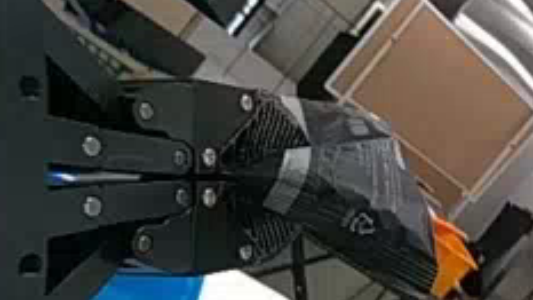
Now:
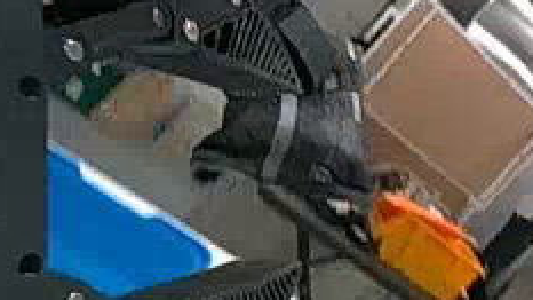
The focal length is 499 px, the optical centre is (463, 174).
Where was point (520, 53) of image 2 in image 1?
[508, 43]
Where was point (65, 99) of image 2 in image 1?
hidden
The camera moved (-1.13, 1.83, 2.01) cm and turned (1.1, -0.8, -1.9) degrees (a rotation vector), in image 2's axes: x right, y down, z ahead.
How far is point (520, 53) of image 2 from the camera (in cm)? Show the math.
Same point in image 1: (508, 43)
Lens distortion: small
Corrected for the turn = (508, 43) rotated by (-1.1, 0.8, 1.9) degrees = (519, 55)
Disparity in y = 55 - 53 = 2 px, too small to triangulate
Depth ≈ 561.9 cm
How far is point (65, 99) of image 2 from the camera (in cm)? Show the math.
Same point in image 1: hidden, so can't triangulate
Depth ≈ 277.2 cm
